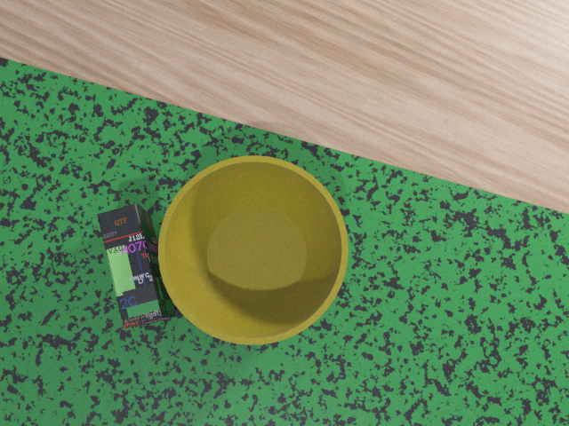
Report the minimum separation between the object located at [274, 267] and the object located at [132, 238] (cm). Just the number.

0.8

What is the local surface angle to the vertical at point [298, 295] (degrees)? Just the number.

35

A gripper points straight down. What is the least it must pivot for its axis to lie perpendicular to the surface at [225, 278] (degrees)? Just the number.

0

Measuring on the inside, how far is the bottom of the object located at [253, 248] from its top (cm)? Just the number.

4.3

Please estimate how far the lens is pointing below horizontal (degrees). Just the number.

82

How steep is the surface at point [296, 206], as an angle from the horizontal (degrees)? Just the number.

57

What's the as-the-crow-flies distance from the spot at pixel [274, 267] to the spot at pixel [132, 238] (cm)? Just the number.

8.6

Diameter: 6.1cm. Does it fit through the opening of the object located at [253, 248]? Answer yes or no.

Yes

